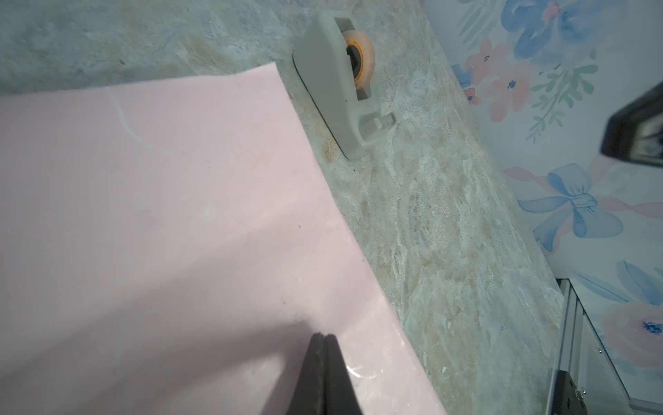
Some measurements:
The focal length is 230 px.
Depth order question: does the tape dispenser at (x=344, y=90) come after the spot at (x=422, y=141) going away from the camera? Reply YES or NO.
NO
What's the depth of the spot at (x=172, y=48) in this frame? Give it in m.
0.175 m
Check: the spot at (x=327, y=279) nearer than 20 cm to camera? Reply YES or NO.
YES
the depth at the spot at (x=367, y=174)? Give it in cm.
25.3 cm
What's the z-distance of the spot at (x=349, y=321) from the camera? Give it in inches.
4.1 in
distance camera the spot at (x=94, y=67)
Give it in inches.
5.7 in
